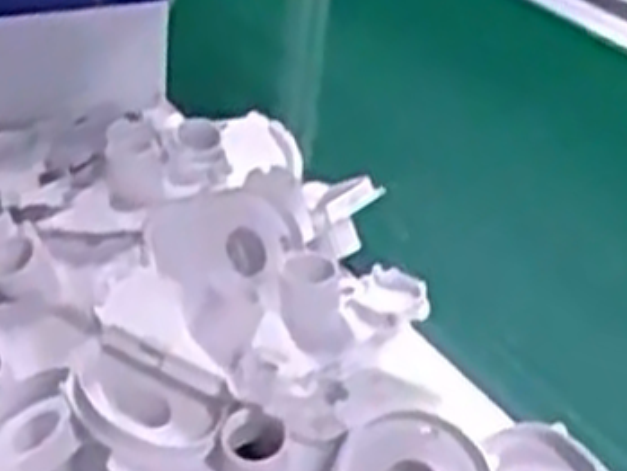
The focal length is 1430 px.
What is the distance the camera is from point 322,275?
62.8 centimetres

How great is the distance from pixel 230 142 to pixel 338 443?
244 mm

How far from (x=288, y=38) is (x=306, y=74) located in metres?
0.064

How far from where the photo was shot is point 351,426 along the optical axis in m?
0.568

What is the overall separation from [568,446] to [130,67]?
0.419 meters

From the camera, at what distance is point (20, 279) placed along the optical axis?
2.071 feet

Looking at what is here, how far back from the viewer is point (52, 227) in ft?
2.247

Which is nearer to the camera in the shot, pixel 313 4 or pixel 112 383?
pixel 112 383

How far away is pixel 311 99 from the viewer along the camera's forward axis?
167.9 centimetres

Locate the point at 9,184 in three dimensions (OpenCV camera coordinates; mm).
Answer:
(-150, -26, 700)

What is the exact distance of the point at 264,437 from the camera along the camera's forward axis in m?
0.569

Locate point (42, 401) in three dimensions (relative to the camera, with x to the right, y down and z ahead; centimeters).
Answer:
(-11.0, 6.8, 57.5)

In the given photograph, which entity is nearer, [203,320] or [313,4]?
[203,320]

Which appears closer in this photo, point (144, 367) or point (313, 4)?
point (144, 367)

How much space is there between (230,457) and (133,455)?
0.132ft

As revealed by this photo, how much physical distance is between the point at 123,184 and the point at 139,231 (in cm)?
5.6

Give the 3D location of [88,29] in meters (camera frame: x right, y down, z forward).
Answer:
(-0.133, -0.122, 0.847)

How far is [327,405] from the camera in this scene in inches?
22.64

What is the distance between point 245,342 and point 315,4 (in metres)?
1.018

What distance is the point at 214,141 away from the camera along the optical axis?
72.5 centimetres

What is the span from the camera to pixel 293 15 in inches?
61.17
